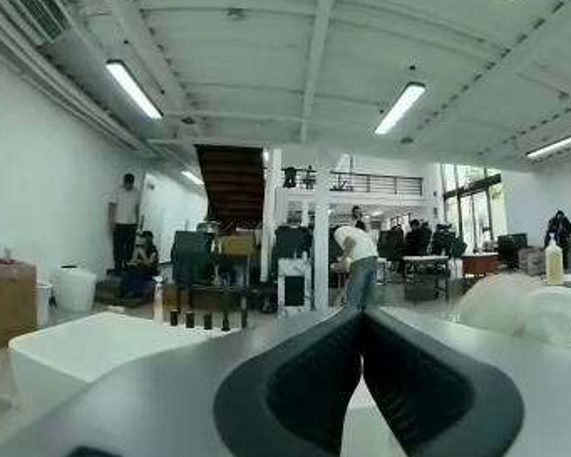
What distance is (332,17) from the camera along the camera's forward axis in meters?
1.716

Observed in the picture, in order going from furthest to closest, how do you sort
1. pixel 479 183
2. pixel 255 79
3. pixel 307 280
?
pixel 479 183 → pixel 307 280 → pixel 255 79

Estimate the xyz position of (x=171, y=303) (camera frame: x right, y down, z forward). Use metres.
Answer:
(-1.900, 1.264, 4.285)

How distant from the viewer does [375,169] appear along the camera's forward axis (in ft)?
18.620

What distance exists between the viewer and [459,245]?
4510mm

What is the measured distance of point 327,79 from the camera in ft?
8.823

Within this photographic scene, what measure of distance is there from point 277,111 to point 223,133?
4.293 ft

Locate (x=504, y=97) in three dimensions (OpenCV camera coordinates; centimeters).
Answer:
(287.7, -169.2, 223.1)

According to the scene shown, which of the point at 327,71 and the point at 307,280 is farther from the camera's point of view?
the point at 307,280

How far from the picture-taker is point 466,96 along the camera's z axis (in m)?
2.326

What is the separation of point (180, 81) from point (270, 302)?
344.7 centimetres

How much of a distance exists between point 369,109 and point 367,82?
68.1 cm

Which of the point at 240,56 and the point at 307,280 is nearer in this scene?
the point at 240,56

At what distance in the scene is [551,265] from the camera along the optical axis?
103.6 cm

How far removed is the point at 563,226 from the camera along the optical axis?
327.8 centimetres

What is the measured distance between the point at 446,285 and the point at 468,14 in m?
4.246

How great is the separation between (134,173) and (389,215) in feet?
18.773

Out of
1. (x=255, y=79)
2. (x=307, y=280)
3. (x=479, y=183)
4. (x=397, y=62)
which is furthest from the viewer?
(x=479, y=183)

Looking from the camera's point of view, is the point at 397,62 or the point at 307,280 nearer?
the point at 397,62

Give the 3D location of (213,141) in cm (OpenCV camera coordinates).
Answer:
(-133.1, -149.9, 442.5)

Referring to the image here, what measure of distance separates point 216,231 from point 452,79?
16.150 feet

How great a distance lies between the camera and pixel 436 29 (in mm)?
1544

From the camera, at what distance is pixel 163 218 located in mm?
6486
